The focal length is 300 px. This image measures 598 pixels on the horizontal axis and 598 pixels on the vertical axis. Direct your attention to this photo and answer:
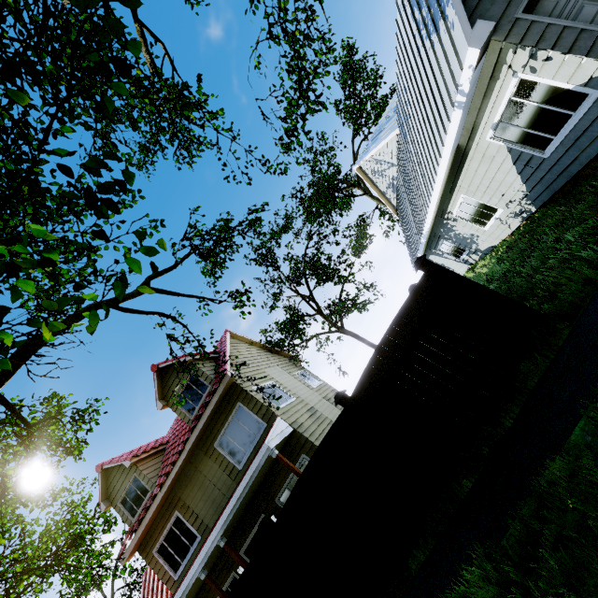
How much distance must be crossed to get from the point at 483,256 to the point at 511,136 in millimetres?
8300

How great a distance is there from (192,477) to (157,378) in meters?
4.10

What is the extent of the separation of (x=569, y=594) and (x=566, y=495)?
673 mm

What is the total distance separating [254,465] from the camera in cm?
879

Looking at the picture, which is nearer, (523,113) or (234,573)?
(523,113)

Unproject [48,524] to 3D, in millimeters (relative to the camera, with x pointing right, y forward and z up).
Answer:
(-8836, 10531, -7948)

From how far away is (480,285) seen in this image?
4.89 metres

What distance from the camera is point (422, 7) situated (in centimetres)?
667

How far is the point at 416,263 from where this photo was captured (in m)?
5.25

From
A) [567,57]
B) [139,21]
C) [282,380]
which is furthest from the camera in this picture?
[282,380]

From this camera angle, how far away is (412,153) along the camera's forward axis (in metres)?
11.9

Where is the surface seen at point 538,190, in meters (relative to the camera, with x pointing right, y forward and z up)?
(6.46, 8.06, 2.94)

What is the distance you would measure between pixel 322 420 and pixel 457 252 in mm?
10937

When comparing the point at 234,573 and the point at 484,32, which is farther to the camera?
the point at 234,573

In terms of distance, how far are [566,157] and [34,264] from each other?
9.52 meters

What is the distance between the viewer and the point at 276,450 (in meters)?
8.91

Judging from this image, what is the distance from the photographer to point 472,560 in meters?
3.33

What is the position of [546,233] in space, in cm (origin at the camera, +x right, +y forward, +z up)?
(573, 693, 153)

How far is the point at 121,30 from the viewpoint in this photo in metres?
2.04

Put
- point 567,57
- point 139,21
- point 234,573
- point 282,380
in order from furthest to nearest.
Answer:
point 282,380 → point 234,573 → point 139,21 → point 567,57

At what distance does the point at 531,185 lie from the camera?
805cm

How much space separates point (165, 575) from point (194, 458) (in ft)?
14.8

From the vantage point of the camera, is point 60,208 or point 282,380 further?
point 282,380
